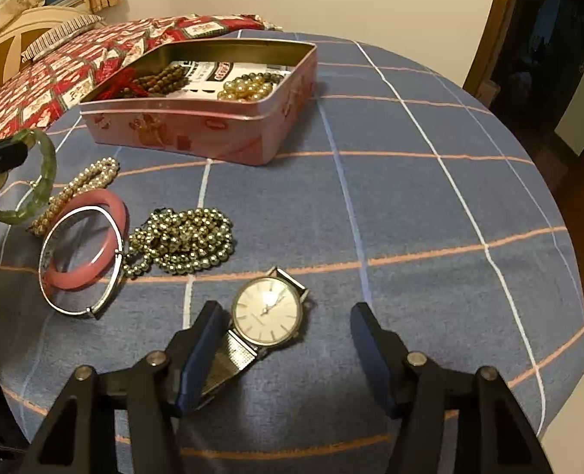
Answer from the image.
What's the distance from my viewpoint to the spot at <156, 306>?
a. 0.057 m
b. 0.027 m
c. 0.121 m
c
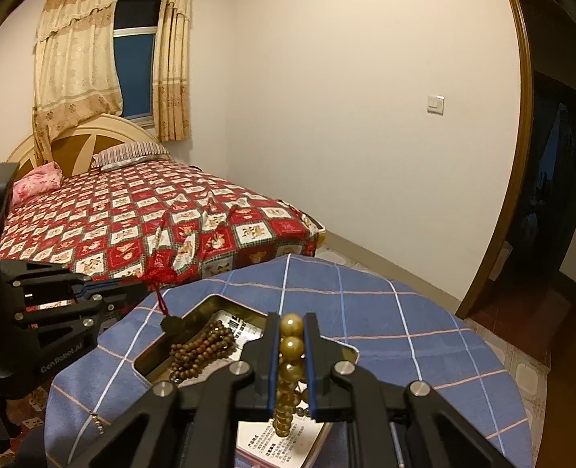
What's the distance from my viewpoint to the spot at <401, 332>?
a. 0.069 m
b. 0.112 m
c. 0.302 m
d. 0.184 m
c
